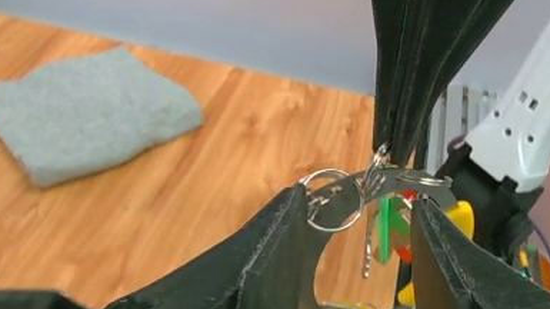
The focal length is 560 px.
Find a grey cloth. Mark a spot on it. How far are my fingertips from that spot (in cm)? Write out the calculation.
Where the fingertips would meet: at (354, 204), depth ≈ 14.9 cm
Grey cloth: at (73, 119), depth ≈ 61.2 cm
Forward = object depth − fingertip depth = 61.2 − 14.9 = 46.3 cm
Right of the fingertips ≈ -31.3 cm
Down from the fingertips ≈ -3.6 cm
Total distance = √(forward² + right² + down²) = √(46.3² + (-31.3)² + (-3.6)²) = 56.0 cm
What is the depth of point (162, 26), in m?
0.814
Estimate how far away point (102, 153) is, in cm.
58.1
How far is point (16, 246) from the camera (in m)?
0.510
